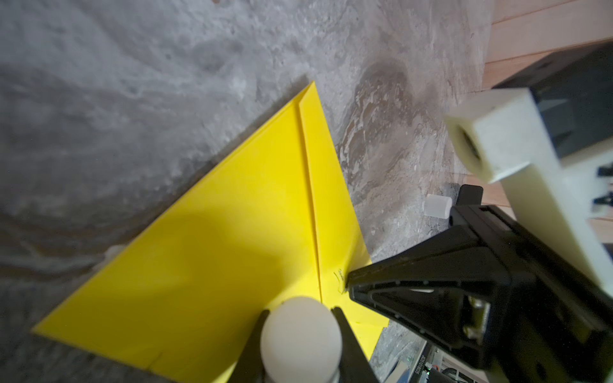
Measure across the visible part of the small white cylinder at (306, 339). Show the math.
Actual span ≈ 2.4 cm
Opposite edges: (261, 339), (341, 339)
Span in the image = 341 − 261 = 80 px
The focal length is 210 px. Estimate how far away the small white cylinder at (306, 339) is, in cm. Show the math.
Distance from the camera = focal length × actual span ÷ span in the image = 210 × 2.4 ÷ 80 = 6.3 cm
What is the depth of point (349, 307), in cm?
15.6
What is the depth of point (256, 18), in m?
0.075
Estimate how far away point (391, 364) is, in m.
0.273
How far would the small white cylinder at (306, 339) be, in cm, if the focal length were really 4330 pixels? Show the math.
Distance from the camera = focal length × actual span ÷ span in the image = 4330 × 2.4 ÷ 80 = 129.9 cm
